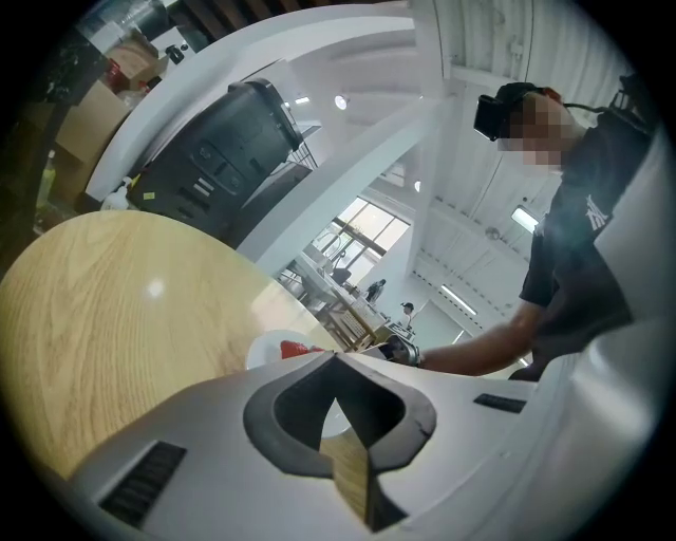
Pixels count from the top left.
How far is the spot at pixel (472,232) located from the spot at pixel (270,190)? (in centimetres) Best guess: 233.9 cm.
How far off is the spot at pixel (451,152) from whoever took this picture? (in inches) It's 49.5 in away.
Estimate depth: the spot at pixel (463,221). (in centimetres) The depth is 178.7 cm.
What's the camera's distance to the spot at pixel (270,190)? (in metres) The spot at pixel (270,190) sits about 0.962 m away.
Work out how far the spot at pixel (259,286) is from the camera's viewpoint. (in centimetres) Roughly 32.5 cm from the viewpoint.
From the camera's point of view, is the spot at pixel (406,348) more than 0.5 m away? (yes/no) no
